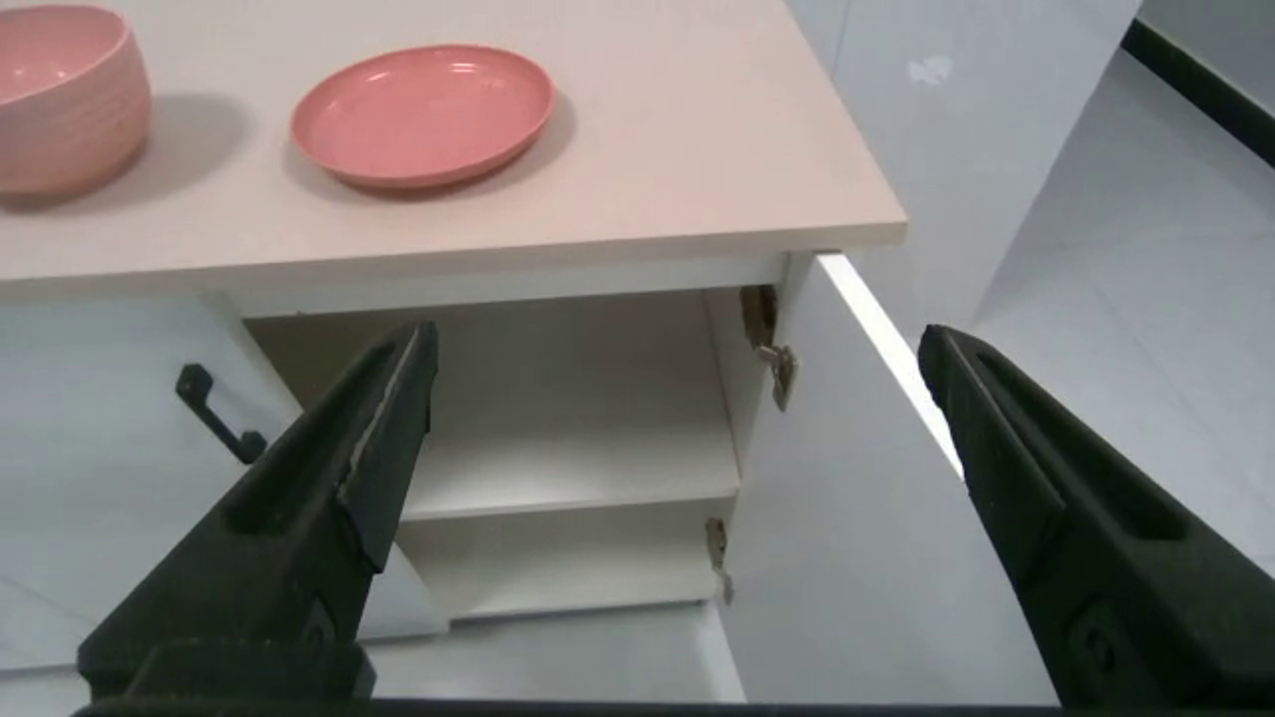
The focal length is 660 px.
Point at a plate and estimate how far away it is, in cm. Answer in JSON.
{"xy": [425, 116], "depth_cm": 46.0}
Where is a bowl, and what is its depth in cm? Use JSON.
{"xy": [58, 100], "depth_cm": 36.4}
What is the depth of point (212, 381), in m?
0.468
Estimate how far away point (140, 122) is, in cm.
41.7
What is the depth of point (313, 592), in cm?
7.8
